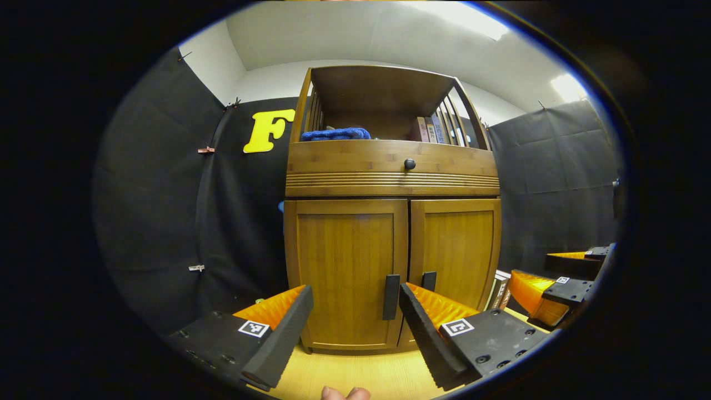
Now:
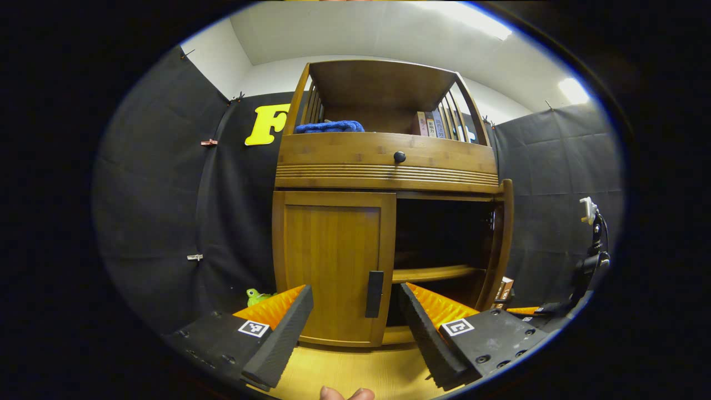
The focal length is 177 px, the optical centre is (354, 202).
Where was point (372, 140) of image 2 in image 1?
[382, 148]
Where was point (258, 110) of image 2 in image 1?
[255, 116]
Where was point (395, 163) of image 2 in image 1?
[405, 170]
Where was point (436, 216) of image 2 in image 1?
hidden
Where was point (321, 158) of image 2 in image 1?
[332, 166]
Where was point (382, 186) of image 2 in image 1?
[393, 193]
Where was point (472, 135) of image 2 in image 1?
[469, 139]
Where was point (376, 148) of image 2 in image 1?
[386, 156]
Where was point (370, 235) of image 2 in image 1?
[384, 240]
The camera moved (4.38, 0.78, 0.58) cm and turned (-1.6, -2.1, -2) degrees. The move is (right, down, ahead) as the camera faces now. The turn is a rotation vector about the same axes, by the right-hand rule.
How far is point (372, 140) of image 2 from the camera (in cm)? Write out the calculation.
Match in image 1: (382, 148)
Lens distortion: too large to triangulate
Depth by eye ≈ 39.9 cm
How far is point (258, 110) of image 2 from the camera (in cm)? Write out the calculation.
Match in image 1: (255, 116)
Lens distortion: too large to triangulate
Depth by eye ≈ 85.3 cm
